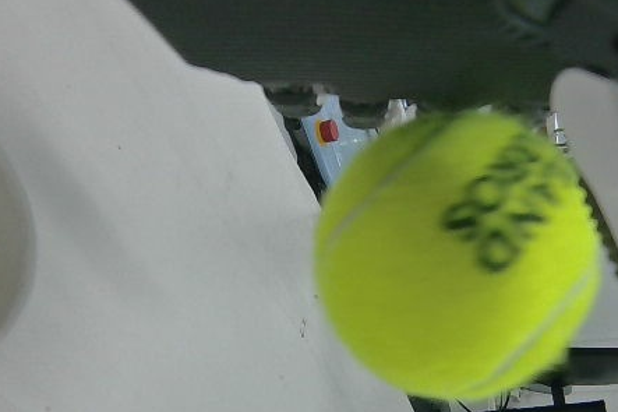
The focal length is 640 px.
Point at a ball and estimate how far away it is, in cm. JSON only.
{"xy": [459, 253], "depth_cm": 16.4}
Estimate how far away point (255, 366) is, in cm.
52.8
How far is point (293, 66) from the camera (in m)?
0.111
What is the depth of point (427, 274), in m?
0.167
